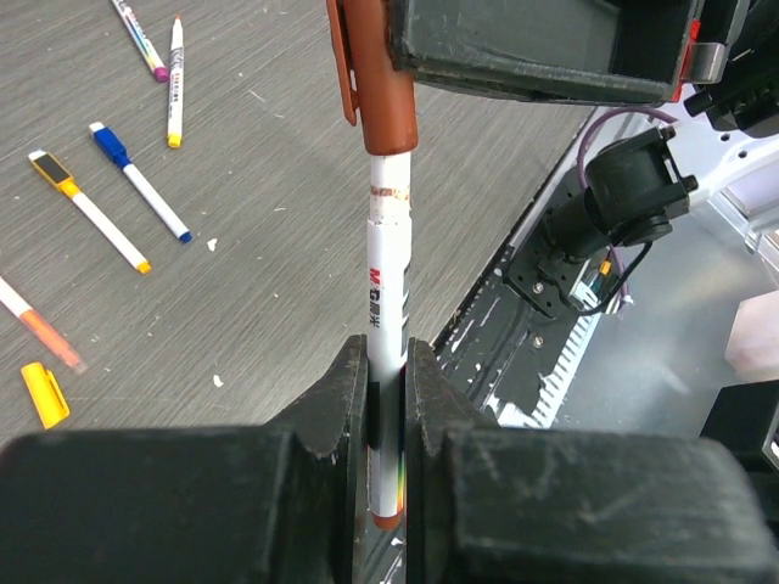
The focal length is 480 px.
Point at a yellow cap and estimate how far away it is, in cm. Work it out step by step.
Position in the image: (52, 408)
Endpoints: (34, 363), (58, 423)
Span in pixels = √((58 - 34)² + (423 - 363)²) = 65 px
True span ≈ 4.0 cm
Depth = focal length × true span / span in pixels = 480 × 4.0 / 65 = 29.5 cm
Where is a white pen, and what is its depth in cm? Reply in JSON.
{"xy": [177, 37], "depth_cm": 40.9}
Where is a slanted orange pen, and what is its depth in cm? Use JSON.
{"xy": [15, 303], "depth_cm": 30.2}
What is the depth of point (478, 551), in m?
0.035
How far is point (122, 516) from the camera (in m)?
0.031
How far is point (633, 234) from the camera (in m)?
0.412
